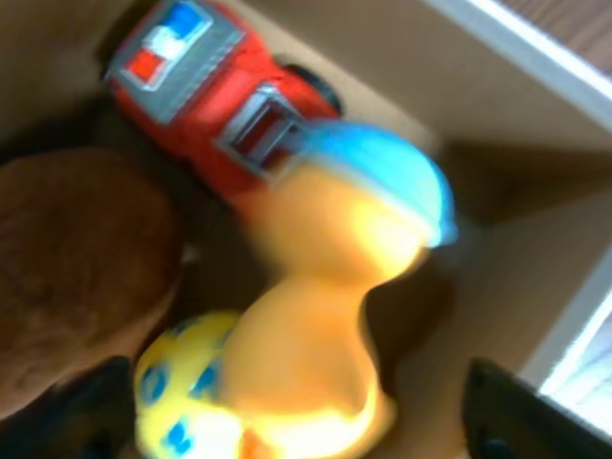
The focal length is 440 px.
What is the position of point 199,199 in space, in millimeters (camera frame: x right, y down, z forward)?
(-51, -14, 207)

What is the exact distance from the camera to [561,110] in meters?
0.12

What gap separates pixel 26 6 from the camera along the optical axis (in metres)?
0.14

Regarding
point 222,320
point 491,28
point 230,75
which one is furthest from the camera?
point 222,320

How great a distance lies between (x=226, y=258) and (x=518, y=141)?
133 millimetres

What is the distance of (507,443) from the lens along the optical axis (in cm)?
7.8

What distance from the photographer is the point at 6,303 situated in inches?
4.69

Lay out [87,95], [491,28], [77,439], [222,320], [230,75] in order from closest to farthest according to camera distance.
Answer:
[77,439], [491,28], [230,75], [222,320], [87,95]

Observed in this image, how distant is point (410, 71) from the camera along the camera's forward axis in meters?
0.16

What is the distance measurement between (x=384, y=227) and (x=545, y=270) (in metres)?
0.07

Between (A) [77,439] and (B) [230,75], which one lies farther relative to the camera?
(B) [230,75]

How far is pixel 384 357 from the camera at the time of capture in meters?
0.21

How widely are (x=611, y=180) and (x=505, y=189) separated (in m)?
0.07

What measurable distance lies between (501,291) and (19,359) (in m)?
0.16

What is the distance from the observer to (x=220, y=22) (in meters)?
0.15

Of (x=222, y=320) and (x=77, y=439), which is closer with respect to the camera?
(x=77, y=439)

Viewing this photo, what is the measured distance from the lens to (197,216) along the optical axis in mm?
207

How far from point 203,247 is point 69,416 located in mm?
141

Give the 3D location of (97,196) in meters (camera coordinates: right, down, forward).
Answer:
(-0.072, -0.011, 0.147)

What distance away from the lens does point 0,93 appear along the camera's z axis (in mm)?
151

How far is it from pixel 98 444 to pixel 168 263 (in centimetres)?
8.9

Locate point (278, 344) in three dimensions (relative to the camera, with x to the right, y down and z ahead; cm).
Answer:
(-0.7, 2.9, 11.0)

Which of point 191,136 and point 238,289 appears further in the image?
point 238,289
